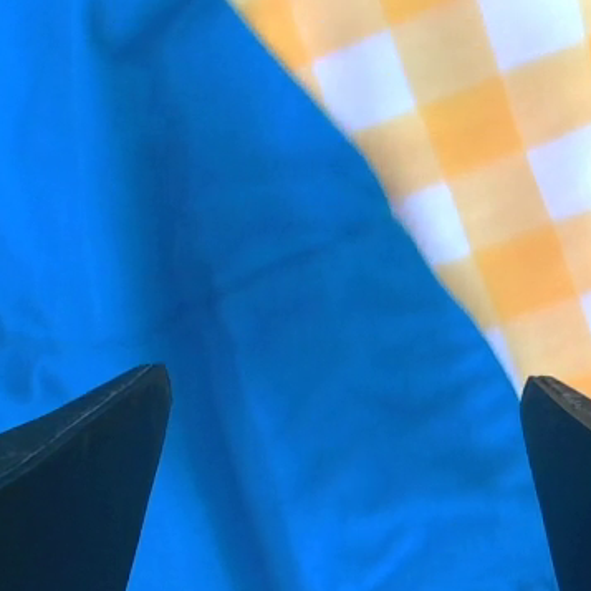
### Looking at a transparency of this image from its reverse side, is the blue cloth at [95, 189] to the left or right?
right

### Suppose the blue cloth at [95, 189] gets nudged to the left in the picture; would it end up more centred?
no

